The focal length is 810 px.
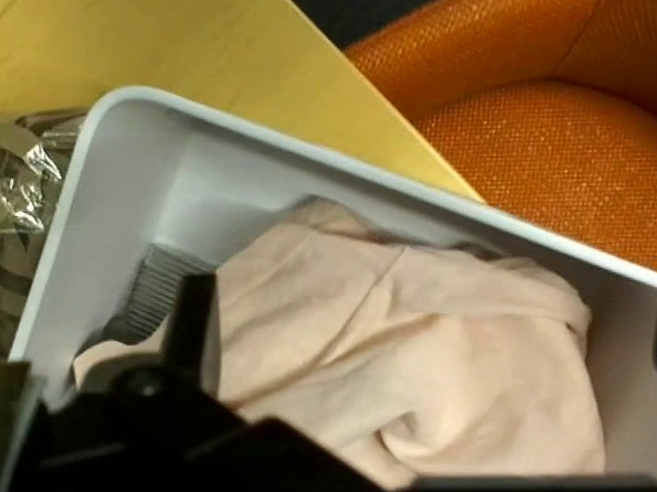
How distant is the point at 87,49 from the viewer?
494 mm

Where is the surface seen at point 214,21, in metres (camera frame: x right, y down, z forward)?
(-0.069, -0.137, 0.487)

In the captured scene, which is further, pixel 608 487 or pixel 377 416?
pixel 377 416

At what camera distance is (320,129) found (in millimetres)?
496

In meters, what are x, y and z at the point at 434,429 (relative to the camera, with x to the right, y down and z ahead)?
(0.052, 0.090, 0.404)

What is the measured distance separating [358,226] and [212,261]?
94 millimetres

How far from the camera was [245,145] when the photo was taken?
18.89 inches

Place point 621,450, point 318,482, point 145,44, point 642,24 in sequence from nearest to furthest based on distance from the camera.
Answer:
1. point 318,482
2. point 621,450
3. point 145,44
4. point 642,24

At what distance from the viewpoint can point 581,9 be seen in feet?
1.936

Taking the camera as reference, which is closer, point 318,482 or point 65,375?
point 318,482

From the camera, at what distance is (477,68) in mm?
643

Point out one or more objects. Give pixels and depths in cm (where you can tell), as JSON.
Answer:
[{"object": "t-shirt", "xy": [409, 350], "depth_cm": 40.9}, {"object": "container", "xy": [277, 143]}]

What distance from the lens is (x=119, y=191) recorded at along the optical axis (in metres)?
0.407

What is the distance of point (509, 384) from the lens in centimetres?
41.7

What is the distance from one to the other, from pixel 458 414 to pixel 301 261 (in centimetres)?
11.3

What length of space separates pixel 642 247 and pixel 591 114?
0.141m

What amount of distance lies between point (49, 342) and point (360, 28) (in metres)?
0.936

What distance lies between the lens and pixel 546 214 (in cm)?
80.6
